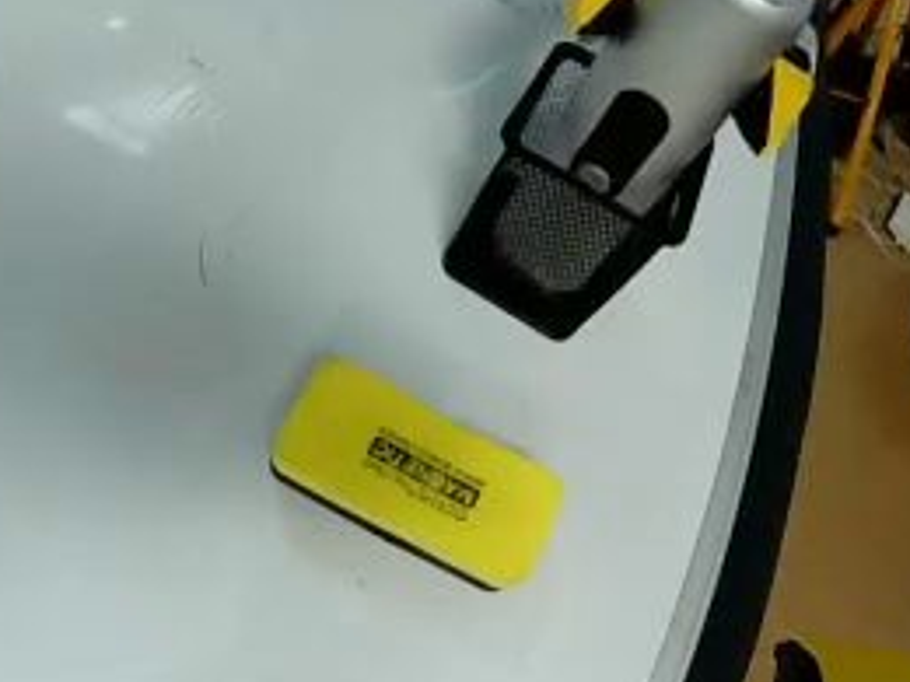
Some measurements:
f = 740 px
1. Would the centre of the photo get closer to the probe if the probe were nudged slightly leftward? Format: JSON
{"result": "yes"}
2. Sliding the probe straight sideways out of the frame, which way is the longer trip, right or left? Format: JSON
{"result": "left"}
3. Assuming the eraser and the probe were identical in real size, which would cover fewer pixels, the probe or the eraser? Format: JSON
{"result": "the eraser"}
